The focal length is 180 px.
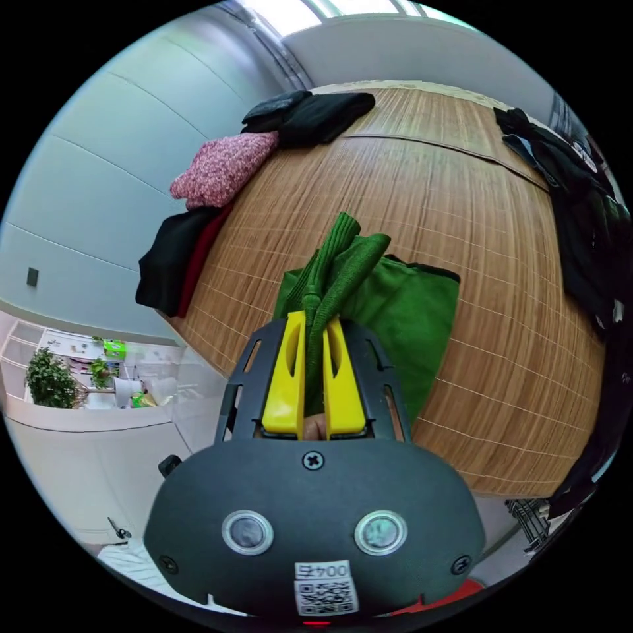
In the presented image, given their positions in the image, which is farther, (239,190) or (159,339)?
(159,339)

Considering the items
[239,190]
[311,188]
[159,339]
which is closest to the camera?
[311,188]

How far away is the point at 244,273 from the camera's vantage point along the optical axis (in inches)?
18.87

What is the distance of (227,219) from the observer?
1.891ft

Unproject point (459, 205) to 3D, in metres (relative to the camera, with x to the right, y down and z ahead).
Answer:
(0.314, -0.262, 0.289)

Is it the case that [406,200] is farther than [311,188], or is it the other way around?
[311,188]

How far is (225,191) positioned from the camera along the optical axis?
510mm

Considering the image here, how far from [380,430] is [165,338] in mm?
1846

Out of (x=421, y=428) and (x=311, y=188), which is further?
(x=311, y=188)

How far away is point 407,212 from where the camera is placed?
13.13 inches

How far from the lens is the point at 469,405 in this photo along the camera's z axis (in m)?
0.240

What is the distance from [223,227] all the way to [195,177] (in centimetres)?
24.6

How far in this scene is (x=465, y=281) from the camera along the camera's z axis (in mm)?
276

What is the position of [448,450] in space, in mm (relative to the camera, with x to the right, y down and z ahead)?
(236, 230, 236)

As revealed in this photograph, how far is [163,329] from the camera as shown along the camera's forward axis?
1.250 meters

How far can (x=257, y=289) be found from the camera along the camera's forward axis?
44.9 cm

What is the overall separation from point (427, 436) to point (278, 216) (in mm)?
630

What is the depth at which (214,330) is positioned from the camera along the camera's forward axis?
488 millimetres

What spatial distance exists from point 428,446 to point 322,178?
2.265 ft

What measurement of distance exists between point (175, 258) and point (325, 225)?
0.497 metres

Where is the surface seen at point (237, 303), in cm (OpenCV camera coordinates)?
(-22.0, -5.2, 46.9)

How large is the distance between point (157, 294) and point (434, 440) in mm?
888

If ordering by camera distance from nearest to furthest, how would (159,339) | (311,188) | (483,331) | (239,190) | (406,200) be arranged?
(483,331), (406,200), (311,188), (239,190), (159,339)
